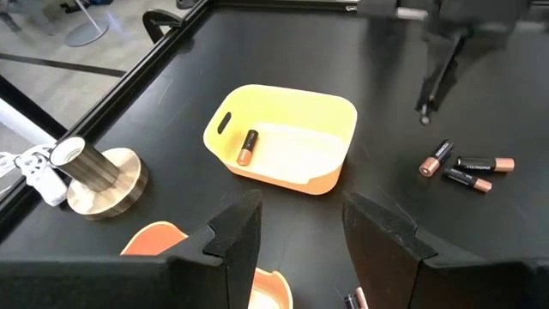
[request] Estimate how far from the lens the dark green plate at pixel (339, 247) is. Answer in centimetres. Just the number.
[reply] Not visible
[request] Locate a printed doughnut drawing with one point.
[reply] No printed doughnut drawing visible
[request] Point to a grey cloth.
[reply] Not in view
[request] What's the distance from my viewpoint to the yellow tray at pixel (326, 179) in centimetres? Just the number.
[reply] 28.2
